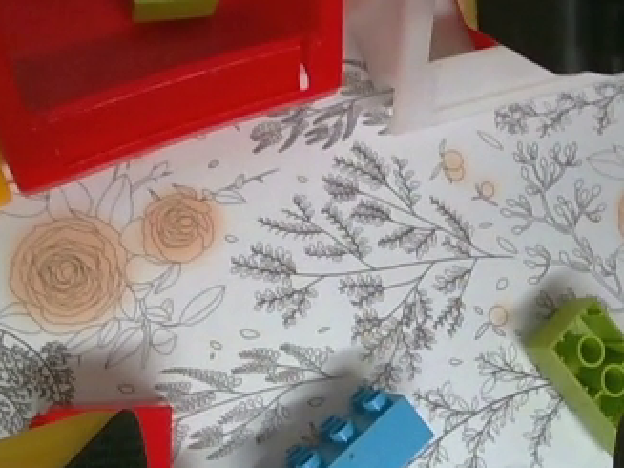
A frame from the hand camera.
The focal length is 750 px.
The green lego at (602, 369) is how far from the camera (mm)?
300 mm
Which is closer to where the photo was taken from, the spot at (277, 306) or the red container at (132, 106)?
the red container at (132, 106)
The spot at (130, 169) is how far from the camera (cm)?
28.5 cm
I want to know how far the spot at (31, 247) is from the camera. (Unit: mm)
273 mm
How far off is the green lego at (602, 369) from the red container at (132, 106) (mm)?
209 mm
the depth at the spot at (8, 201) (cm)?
24.7 cm
